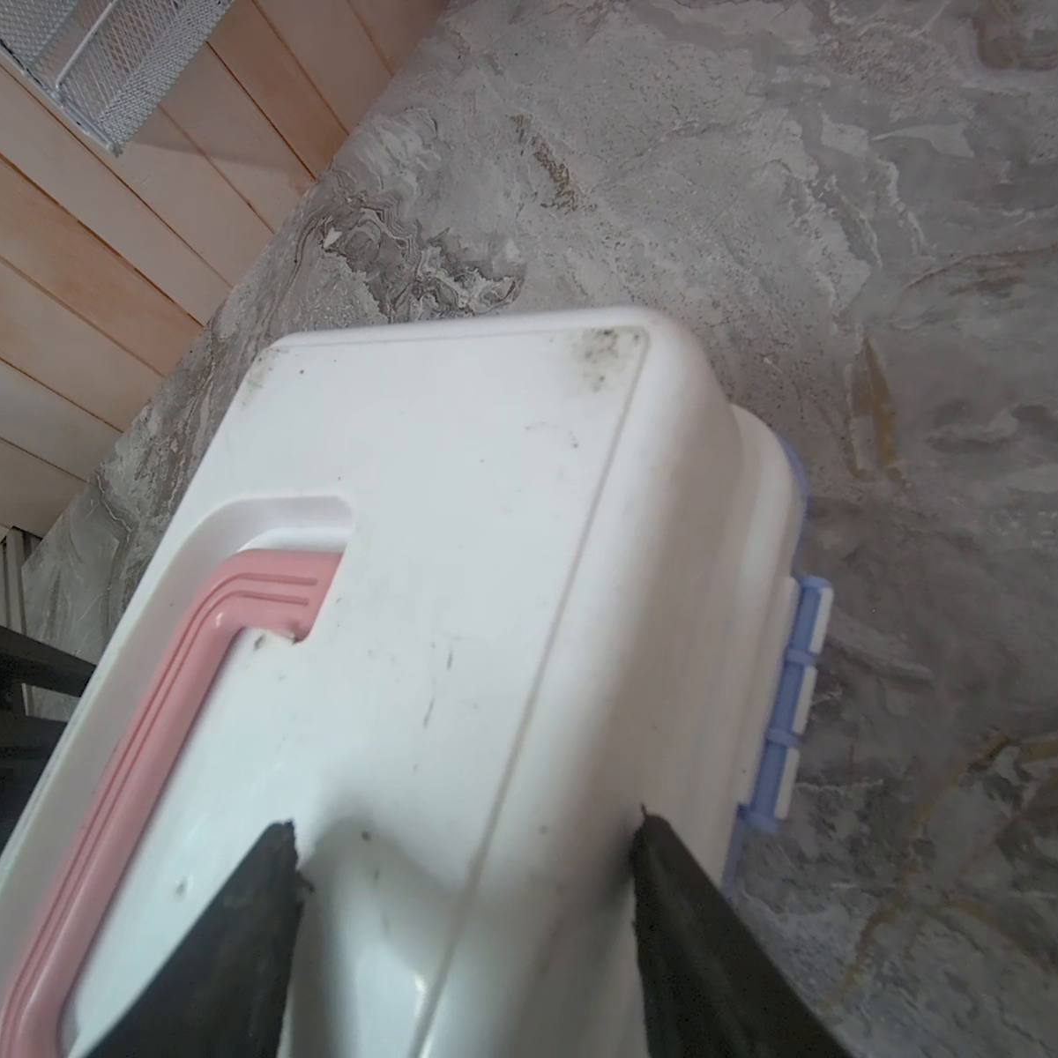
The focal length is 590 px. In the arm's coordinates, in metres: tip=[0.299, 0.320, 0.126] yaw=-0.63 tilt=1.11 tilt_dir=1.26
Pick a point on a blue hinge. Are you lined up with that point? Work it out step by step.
Blue hinge: at (792, 696)
Where the gripper would land if lowered straight down: (445, 856)
Error right in the image: about 0.053 m
Error up in the image: about 0.025 m
Image right, in the arm's axes = (cos(yaw), sin(yaw)) = (cos(-0.63), sin(-0.63)) = (0.808, -0.589)
Image up, in the arm's axes = (-sin(yaw), cos(yaw)) = (0.589, 0.808)
Move = error right * image right + error up * image up = 0.053 * (0.808, -0.589) + 0.025 * (0.589, 0.808) = (0.058, -0.011) m
Goal = tip + move = (0.299, 0.320) + (0.058, -0.011) = (0.357, 0.309) m
Distance to move = sqrt(0.058^2 + (-0.011)^2) = 0.059 m
Lined up (within 0.02 m)? 0.059 >= 0.02, so no
